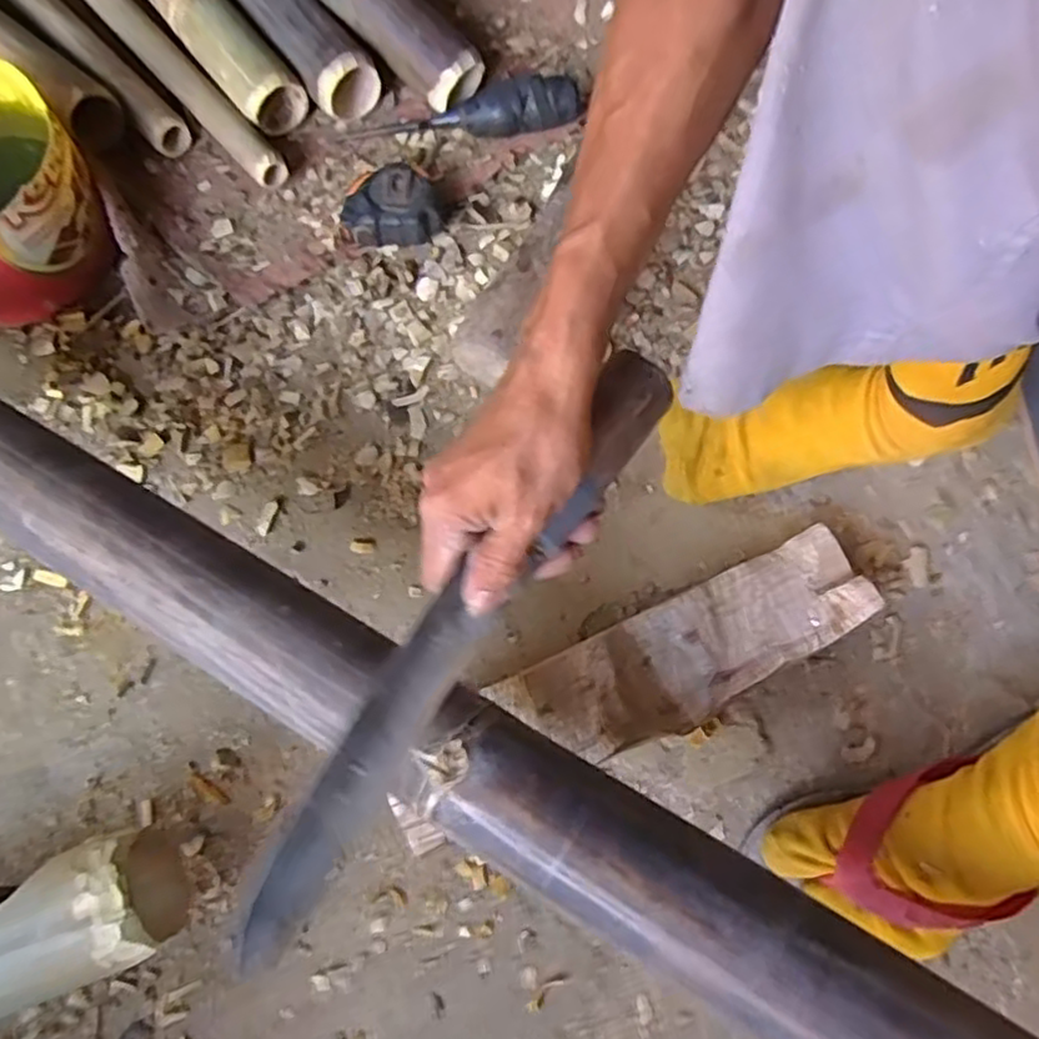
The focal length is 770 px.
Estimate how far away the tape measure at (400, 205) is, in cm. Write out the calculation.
Edges: (339, 213), (448, 213)
Real span ≈ 8.1 cm
Apparent span = 448 - 339 = 109 px
Depth = focal length × real span / apparent span = 770 × 8.1 / 109 = 57.2 cm
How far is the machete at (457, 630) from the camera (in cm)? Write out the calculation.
Edges: (651, 362), (235, 947)
Real span ≈ 33.1 cm
Apparent span = √((651 - 235)² + (947 - 362)²) = 718 px
Depth = focal length × real span / apparent span = 770 × 33.1 / 718 = 35.5 cm
